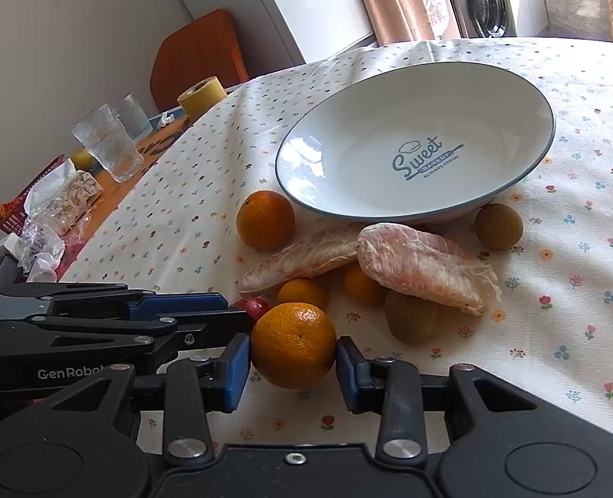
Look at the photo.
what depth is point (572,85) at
10.2 in
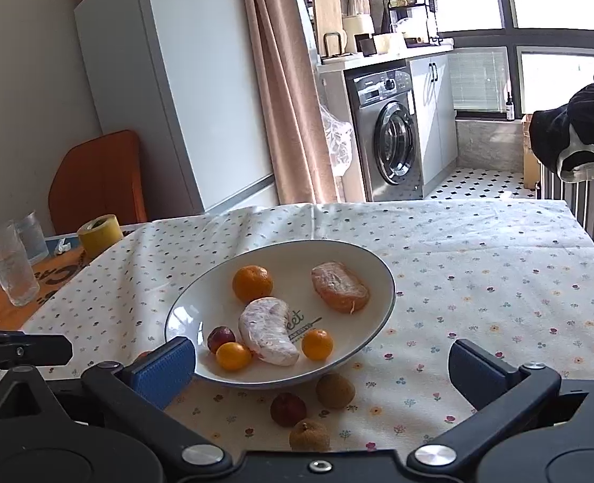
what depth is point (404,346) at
12.4 in
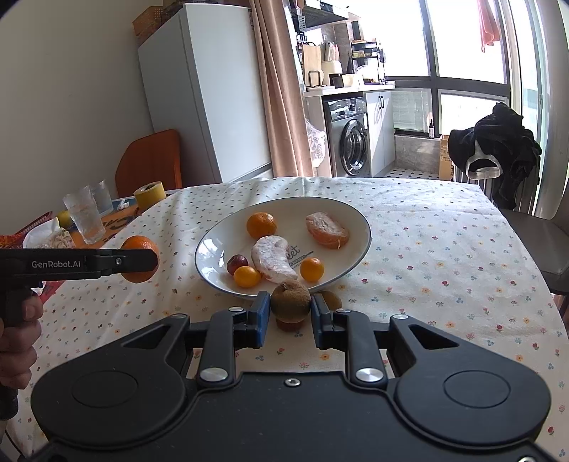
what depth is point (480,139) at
34.8 in
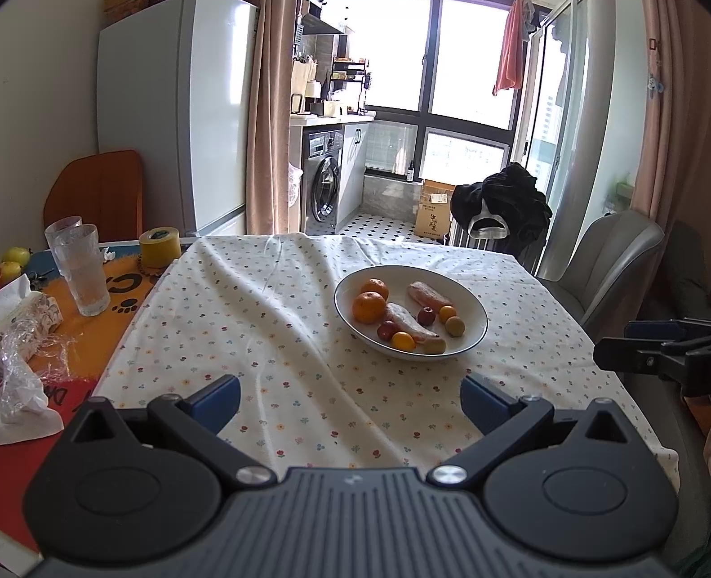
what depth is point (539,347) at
17.6 in
